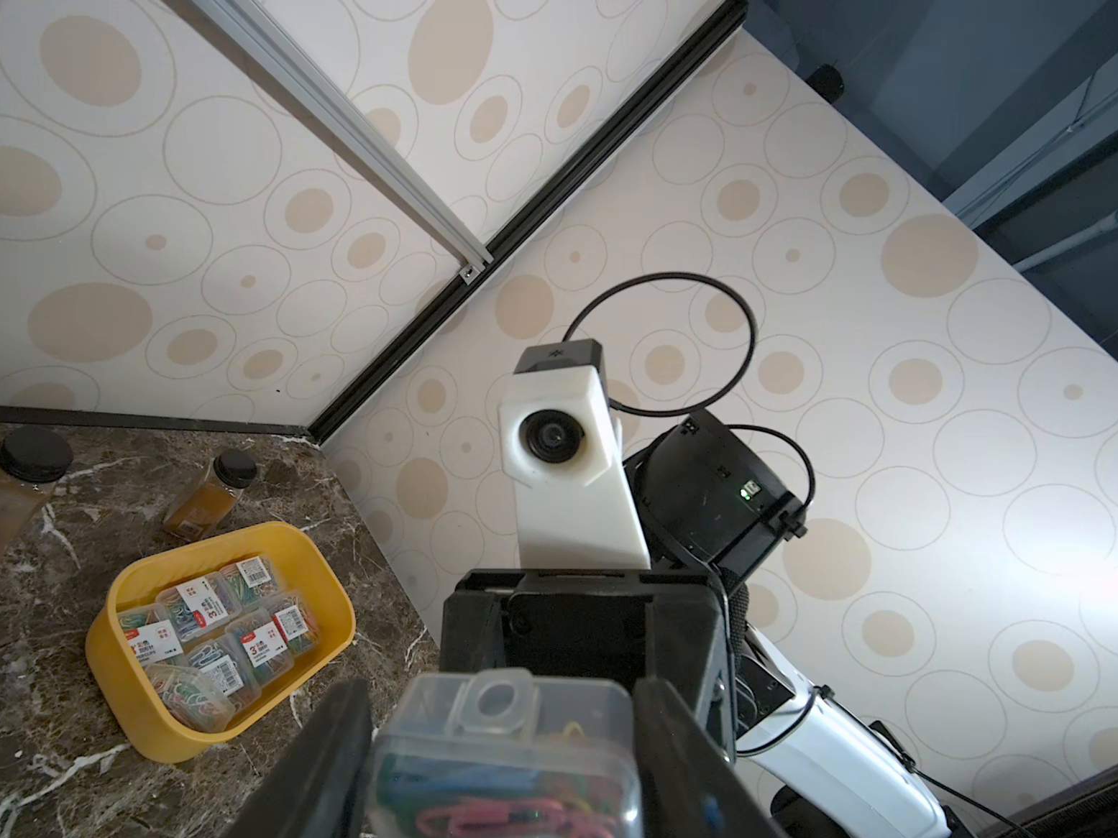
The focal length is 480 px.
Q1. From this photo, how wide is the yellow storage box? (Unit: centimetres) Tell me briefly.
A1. To fit around the yellow storage box, the fingers should spread 17.1 centimetres.

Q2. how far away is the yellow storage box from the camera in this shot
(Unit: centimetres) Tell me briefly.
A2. The yellow storage box has a depth from the camera of 37.6 centimetres.

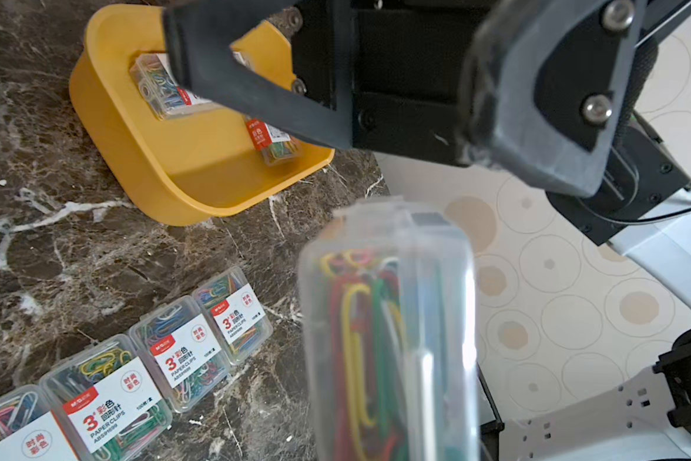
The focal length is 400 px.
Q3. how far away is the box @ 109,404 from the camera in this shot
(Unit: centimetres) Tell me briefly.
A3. The box @ 109,404 has a depth from the camera of 24.8 centimetres.

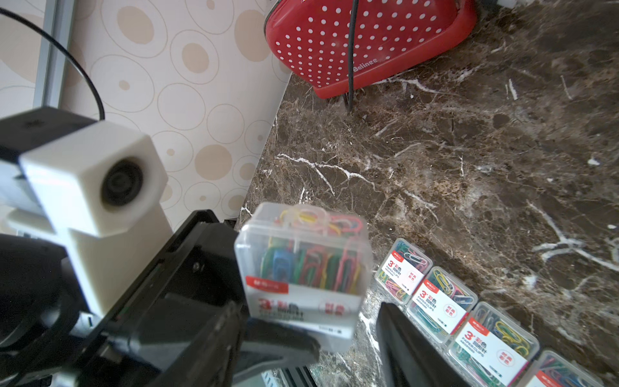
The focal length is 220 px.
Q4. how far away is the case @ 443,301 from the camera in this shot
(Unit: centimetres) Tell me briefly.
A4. The case @ 443,301 has a depth from the camera of 25.3 centimetres.

